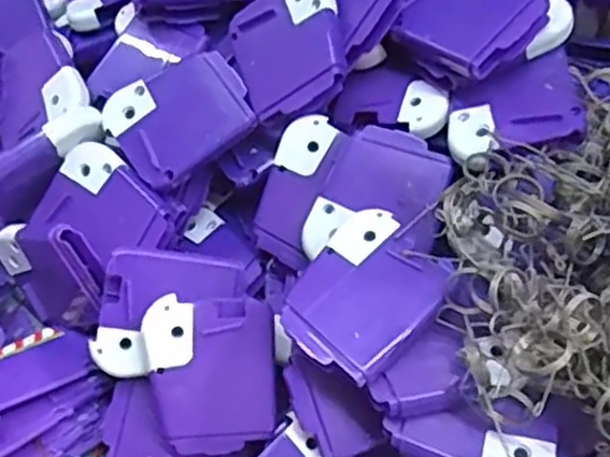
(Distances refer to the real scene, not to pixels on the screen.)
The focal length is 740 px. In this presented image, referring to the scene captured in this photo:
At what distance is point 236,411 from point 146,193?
0.331ft

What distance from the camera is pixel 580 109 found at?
0.29 meters

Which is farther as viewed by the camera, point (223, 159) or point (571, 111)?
point (223, 159)

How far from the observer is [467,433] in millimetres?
270

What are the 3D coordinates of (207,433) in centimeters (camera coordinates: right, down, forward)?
(-3.9, 8.2, 29.8)

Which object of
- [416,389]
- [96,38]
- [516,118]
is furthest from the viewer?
[96,38]

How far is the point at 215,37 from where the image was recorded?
1.172ft

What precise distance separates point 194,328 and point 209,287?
22 mm

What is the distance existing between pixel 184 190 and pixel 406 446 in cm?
14.8

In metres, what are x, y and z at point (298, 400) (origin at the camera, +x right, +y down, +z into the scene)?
(-0.003, 0.068, 0.294)

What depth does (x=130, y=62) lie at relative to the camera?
35.5 cm

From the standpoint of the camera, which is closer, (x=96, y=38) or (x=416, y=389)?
(x=416, y=389)

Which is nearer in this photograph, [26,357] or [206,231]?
[26,357]

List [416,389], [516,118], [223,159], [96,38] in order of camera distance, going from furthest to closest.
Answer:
1. [96,38]
2. [223,159]
3. [516,118]
4. [416,389]

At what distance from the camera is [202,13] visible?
1.160 ft

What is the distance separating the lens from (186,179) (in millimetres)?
334

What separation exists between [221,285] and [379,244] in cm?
7.1

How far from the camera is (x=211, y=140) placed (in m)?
0.33

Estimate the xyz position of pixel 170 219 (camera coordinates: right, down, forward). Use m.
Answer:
(-0.059, -0.004, 0.326)

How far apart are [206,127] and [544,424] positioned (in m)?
0.18

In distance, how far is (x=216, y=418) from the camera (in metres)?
0.30

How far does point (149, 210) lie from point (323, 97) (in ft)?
0.29

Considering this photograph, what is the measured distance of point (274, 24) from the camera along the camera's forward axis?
332 millimetres
